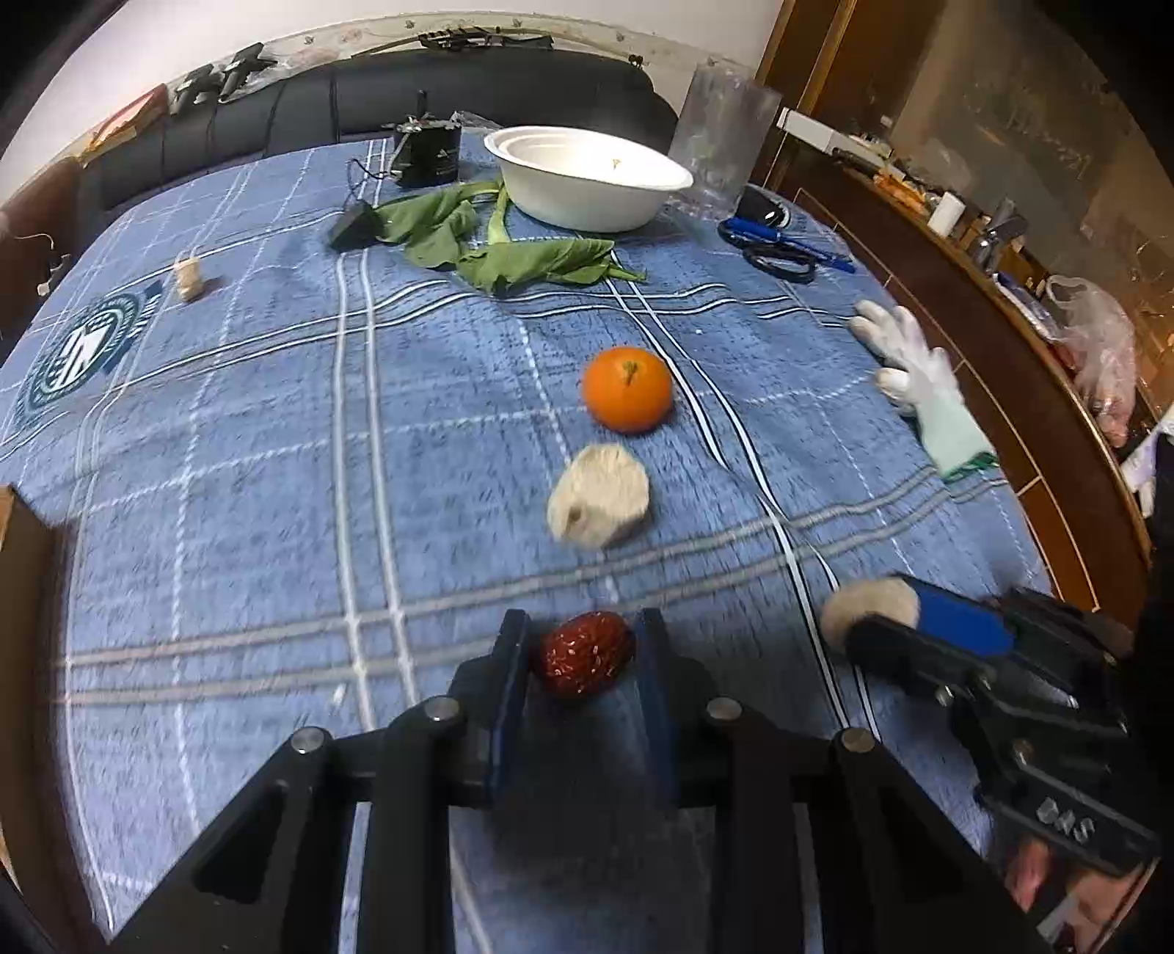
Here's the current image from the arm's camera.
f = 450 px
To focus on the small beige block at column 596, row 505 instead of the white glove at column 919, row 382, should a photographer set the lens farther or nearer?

Nearer

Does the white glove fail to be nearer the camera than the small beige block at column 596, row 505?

Yes

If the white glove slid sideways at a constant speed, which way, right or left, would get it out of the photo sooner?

Right

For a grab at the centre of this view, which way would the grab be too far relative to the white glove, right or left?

Left

